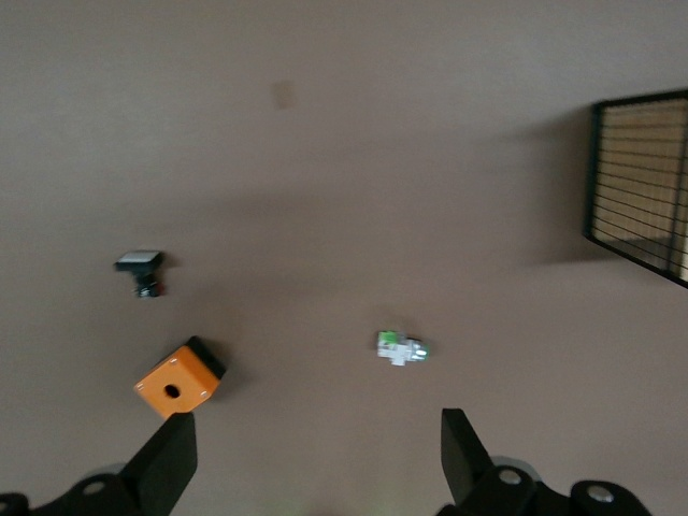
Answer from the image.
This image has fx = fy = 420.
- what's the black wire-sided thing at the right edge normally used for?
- holding or storing items
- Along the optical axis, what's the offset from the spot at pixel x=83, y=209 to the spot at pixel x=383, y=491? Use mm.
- 112 millimetres
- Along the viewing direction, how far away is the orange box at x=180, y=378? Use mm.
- 536 millimetres
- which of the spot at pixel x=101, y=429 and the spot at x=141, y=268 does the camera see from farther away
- the spot at pixel x=101, y=429
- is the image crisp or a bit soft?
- a bit soft, slightly blurry
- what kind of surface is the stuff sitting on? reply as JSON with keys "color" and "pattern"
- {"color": "greyish beige", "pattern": "plain"}
